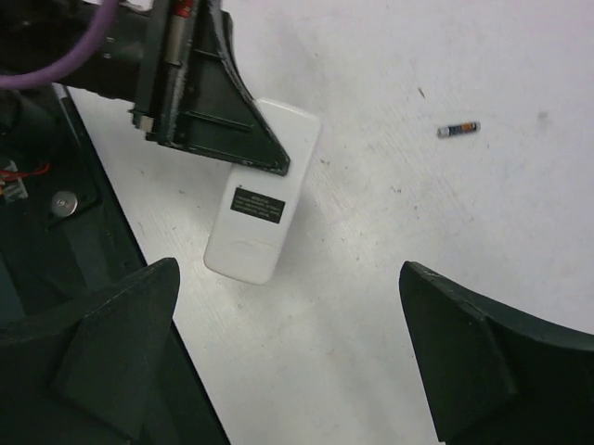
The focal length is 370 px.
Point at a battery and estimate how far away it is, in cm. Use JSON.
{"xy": [471, 127], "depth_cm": 37.7}
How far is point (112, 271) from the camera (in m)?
0.384
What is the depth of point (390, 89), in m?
0.398
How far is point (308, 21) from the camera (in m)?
0.418
